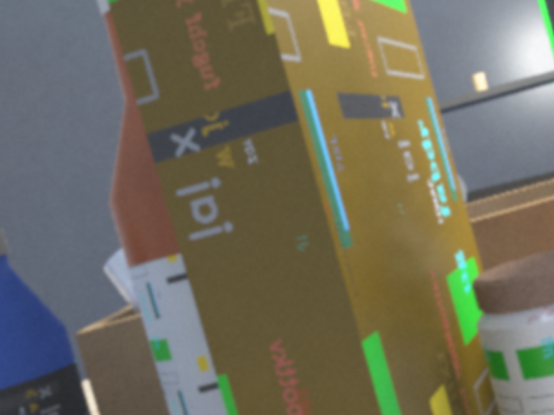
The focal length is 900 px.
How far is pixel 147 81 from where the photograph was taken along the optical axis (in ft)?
1.052

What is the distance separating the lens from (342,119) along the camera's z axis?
0.337 metres

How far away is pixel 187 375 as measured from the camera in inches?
18.95

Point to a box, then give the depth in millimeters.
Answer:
(311, 229), 302 millimeters

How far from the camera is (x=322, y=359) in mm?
305

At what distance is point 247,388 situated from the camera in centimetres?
31.8

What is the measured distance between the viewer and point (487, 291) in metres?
0.369

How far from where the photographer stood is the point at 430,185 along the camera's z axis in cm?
42.3

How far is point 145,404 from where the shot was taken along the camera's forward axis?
565 mm
